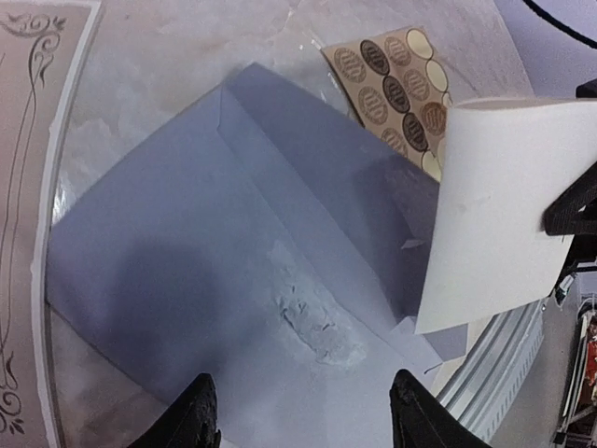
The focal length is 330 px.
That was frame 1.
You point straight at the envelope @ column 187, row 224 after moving 0.044 meters left and 0.034 meters up.
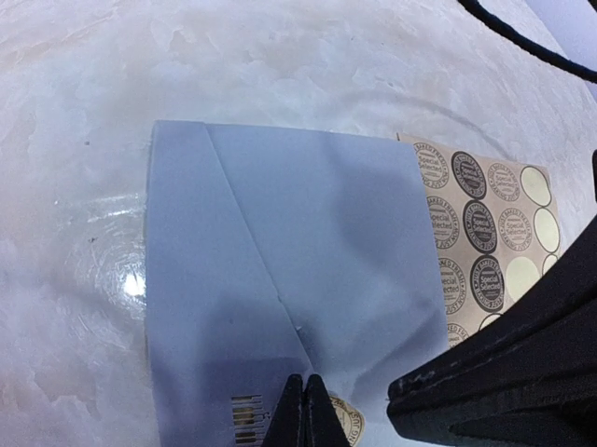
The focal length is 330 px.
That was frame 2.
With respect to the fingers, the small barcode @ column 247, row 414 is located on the left.
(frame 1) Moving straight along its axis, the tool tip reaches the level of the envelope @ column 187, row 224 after 0.047 meters.
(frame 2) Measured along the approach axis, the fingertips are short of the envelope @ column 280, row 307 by 0.019 meters.
